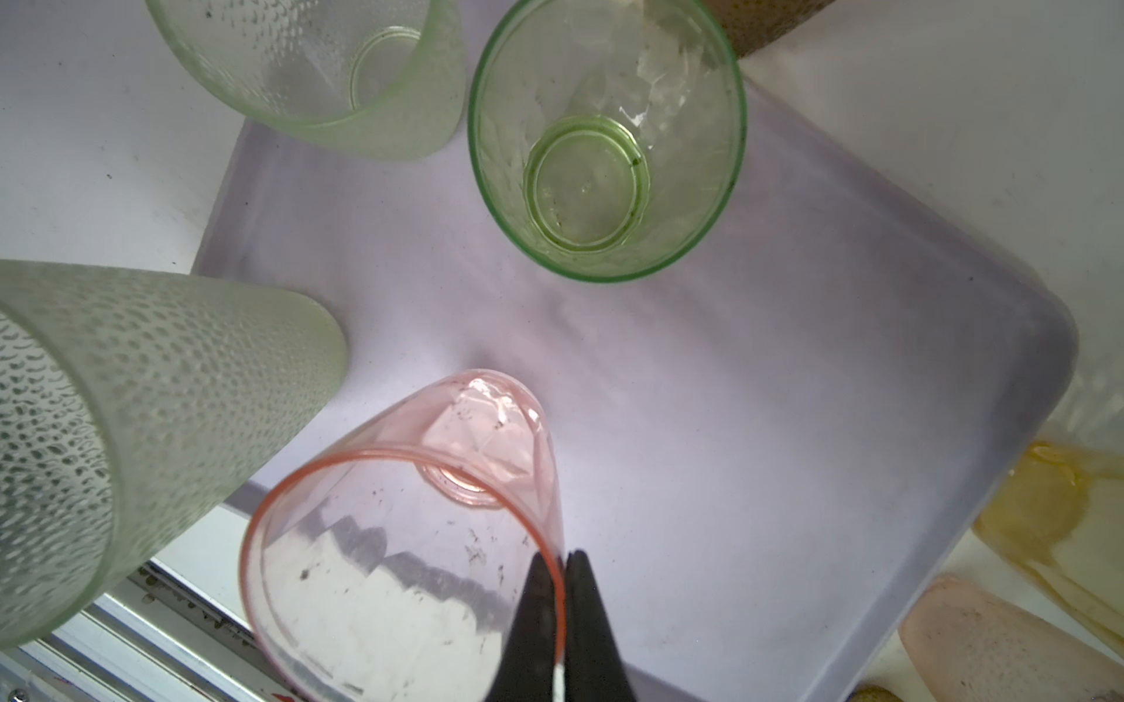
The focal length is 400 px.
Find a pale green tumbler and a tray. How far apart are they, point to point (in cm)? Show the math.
Pale green tumbler: at (165, 376), depth ~ 9.1 cm
Tray: at (798, 398), depth ~ 19.7 cm
Offset across the image ~ 21.1 cm
Depth offset = 19.7 - 9.1 = 10.6 cm
Straight-line distance = sqrt(offset across the image**2 + depth offset**2) = sqrt(21.1**2 + 10.6**2) = 23.6 cm
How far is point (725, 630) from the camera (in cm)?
21.8
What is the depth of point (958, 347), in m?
0.195
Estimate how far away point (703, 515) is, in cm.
20.6
